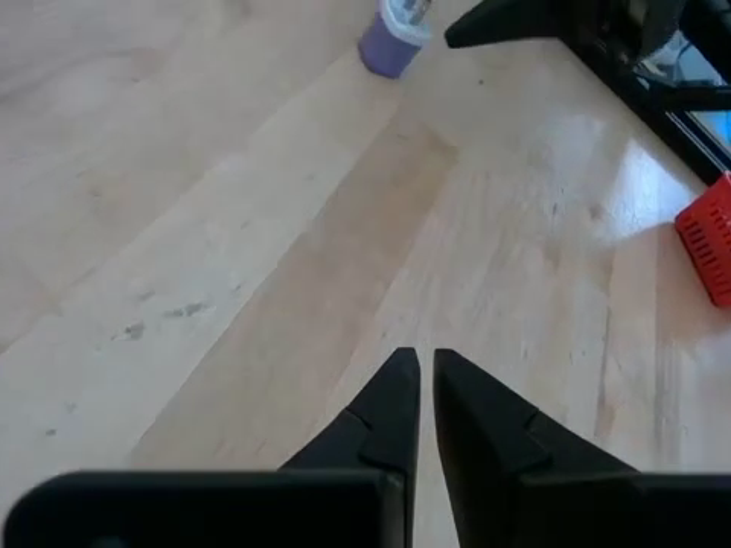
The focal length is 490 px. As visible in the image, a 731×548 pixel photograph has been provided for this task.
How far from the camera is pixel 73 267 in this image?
0.166 m

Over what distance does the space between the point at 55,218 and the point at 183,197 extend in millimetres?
45

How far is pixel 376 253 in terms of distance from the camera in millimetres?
238

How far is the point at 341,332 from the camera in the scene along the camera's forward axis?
0.682ft

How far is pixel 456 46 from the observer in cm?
27.1

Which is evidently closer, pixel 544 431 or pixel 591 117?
pixel 544 431

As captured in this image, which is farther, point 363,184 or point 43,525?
point 363,184

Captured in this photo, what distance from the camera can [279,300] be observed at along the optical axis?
20.0 cm

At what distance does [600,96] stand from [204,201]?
0.436 m

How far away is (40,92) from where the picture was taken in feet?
0.616

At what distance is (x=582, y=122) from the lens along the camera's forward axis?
0.433 metres

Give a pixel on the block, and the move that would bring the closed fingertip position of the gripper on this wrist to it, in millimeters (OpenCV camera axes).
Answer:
[393, 38], offset (3, -157, 178)

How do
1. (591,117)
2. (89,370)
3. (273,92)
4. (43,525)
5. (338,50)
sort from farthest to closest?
(591,117) > (338,50) > (273,92) > (89,370) > (43,525)

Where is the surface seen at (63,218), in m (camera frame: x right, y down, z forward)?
(-0.104, -0.019, 0.171)

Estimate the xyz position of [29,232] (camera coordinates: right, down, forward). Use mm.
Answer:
(-110, -14, 164)

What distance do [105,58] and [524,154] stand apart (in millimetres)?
267

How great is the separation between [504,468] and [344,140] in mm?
224

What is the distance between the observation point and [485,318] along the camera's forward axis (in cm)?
25.5
